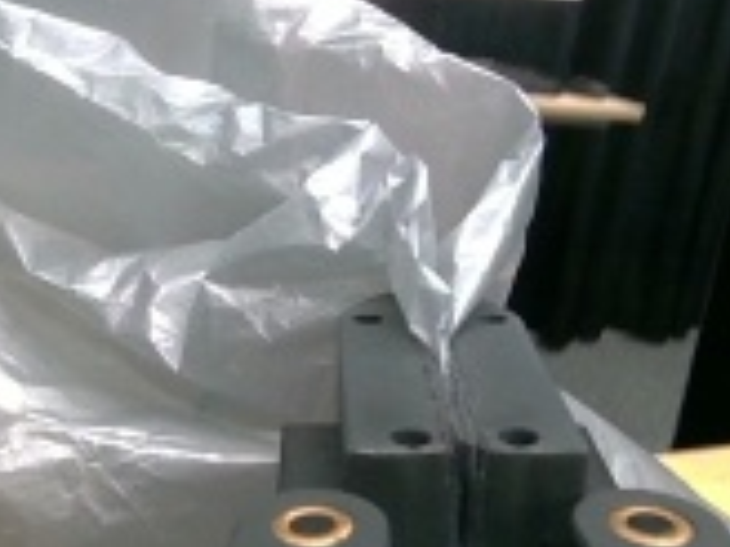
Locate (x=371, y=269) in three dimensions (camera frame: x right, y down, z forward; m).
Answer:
(0.001, 0.000, 0.128)

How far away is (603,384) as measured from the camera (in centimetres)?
239.2

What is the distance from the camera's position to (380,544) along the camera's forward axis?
0.07 meters

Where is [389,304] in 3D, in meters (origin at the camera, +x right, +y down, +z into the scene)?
(0.003, 0.004, 0.124)

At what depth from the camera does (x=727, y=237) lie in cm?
150.2

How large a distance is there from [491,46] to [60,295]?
7.087ft

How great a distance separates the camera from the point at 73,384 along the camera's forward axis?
0.14 meters

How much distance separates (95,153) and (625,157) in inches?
93.02

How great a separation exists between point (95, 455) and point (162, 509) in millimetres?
11

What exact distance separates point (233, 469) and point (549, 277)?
2442 millimetres

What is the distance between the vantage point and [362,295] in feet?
0.42

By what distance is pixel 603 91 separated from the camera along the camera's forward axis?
177.2 centimetres

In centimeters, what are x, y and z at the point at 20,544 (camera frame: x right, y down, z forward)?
(-4.3, 3.4, 11.6)

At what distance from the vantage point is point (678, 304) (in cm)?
265.1

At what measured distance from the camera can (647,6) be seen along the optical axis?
233.7 centimetres

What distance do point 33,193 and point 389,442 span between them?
100 mm

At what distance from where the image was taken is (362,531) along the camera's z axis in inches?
2.80
